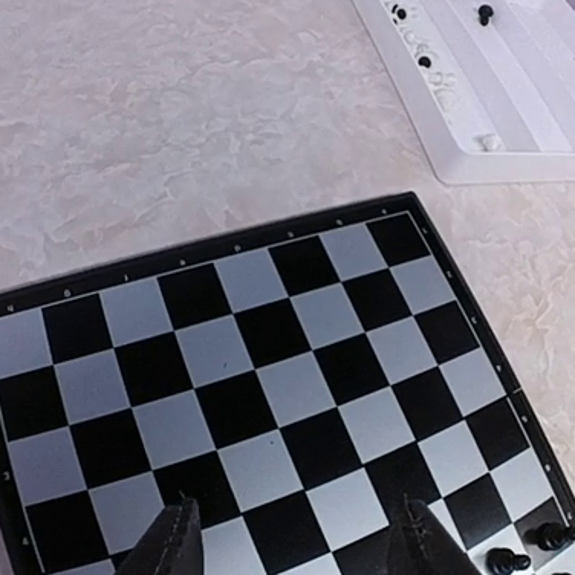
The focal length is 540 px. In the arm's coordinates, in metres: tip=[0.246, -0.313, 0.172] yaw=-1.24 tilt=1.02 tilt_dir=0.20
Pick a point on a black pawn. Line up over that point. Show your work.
Black pawn: pixel (505, 563)
Where the gripper would land: (228, 544)
Error right in the image ≈ 0.134 m
Error up in the image ≈ -0.020 m
Image right, in the arm's axes = (cos(yaw), sin(yaw)) = (cos(-1.24), sin(-1.24)) = (0.325, -0.946)
Image up, in the arm's axes = (-sin(yaw), cos(yaw)) = (0.946, 0.325)
Move = error right × image right + error up × image up = 0.134 × (0.325, -0.946) + (-0.020) × (0.946, 0.325) = (0.025, -0.133) m
New position = tip + move = (0.246, -0.313) + (0.025, -0.133) = (0.271, -0.446) m
Length of the move = √(0.025² + (-0.133)²) = 0.135 m
Lined up before moving (within 0.02 m)? 0.135 ≥ 0.02, so no
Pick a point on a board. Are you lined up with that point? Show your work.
Board: pixel (297, 373)
Where the gripper would land: (228, 544)
Error right in the image ≈ 0.032 m
Error up in the image ≈ 0.084 m
Image right, in the arm's axes = (cos(yaw), sin(yaw)) = (cos(-1.24), sin(-1.24)) = (0.325, -0.946)
Image up, in the arm's axes = (-sin(yaw), cos(yaw)) = (0.946, 0.325)
Move = error right × image right + error up × image up = 0.032 × (0.325, -0.946) + 0.084 × (0.946, 0.325) = (0.090, -0.003) m
New position = tip + move = (0.246, -0.313) + (0.090, -0.003) = (0.336, -0.316) m
Length of the move = √(0.090² + (-0.003)²) = 0.090 m
Lined up (within 0.02 m)? 0.090 ≥ 0.02, so no
